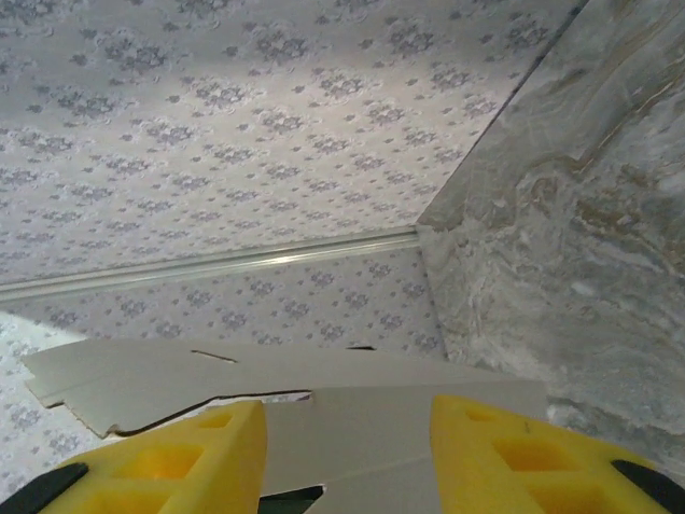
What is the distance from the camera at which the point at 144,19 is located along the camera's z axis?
13.44 inches

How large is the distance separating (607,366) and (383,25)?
417 mm

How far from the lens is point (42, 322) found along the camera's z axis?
0.819 m

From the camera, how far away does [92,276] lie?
833 mm

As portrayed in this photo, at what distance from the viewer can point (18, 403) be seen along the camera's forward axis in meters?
0.771

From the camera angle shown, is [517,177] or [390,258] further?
[390,258]

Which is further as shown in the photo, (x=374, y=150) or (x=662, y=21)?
(x=374, y=150)

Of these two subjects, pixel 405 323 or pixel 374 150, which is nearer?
pixel 374 150

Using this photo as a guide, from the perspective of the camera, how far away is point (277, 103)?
1.546 feet

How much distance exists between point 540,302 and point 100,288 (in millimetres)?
807

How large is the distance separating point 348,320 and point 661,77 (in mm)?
671

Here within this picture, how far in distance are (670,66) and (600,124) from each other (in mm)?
78

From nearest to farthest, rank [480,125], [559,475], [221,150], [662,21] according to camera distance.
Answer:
[559,475], [662,21], [221,150], [480,125]

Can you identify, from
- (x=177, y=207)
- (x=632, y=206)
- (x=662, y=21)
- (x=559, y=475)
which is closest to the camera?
(x=559, y=475)

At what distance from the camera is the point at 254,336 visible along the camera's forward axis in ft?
2.823

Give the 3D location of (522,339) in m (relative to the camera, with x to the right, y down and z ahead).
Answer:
(0.254, 0.117, 0.589)

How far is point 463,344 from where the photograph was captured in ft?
2.565

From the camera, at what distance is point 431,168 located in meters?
0.696

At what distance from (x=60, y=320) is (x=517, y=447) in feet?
3.147

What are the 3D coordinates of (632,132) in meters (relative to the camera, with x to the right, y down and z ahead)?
(0.260, -0.112, 0.373)

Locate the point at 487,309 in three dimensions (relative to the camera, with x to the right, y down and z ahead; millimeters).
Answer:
(234, 85, 676)

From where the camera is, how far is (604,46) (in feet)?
1.270

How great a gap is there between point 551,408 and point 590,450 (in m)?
0.561
